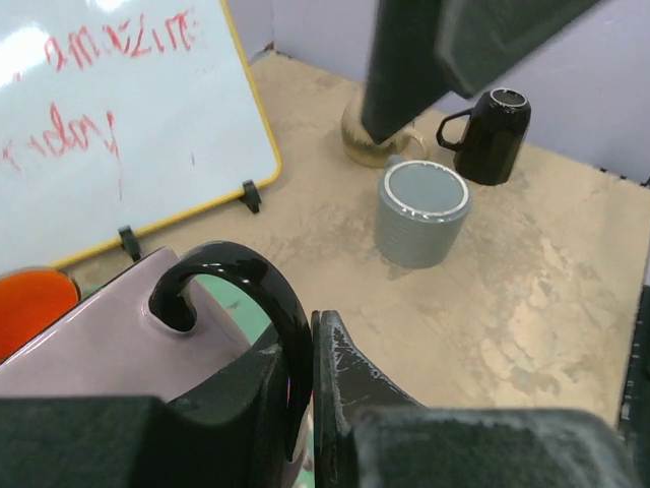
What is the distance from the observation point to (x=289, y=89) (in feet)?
2.509

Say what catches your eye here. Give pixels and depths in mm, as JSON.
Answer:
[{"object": "black handle", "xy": [232, 273], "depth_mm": 108}, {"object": "black mug", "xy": [490, 133], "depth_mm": 560}]

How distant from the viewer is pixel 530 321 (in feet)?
1.501

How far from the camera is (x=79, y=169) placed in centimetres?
45.6

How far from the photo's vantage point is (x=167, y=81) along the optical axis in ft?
1.595

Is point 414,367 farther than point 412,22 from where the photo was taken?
Yes

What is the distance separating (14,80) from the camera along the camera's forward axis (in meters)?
0.424

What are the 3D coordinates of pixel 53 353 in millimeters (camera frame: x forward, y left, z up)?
(107, 67, -27)

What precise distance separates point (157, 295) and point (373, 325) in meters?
0.347

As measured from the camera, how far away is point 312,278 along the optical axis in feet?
1.591

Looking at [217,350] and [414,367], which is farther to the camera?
[414,367]

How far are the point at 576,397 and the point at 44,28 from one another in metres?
0.623

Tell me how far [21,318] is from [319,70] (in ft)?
2.094

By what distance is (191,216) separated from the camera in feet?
1.775

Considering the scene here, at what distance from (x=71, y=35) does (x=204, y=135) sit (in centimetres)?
15.8

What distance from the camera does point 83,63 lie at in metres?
0.448

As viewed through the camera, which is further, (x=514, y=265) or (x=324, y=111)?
(x=324, y=111)

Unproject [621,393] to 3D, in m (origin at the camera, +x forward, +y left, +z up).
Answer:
(0.407, -0.284, -0.144)
